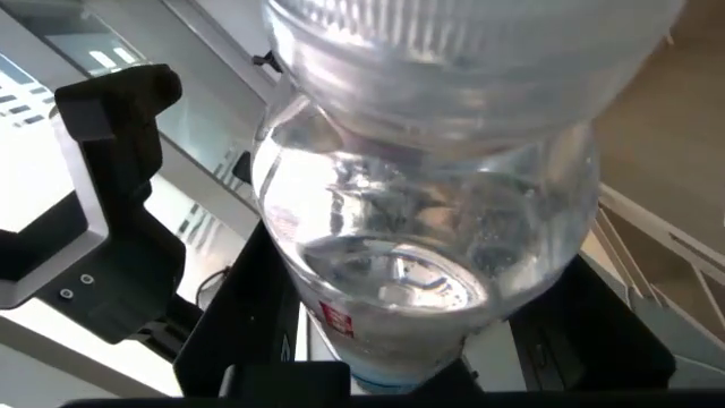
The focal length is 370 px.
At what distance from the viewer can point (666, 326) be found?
87.3cm

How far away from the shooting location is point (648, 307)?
89.5cm

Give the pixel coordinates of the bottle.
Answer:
[431,170]
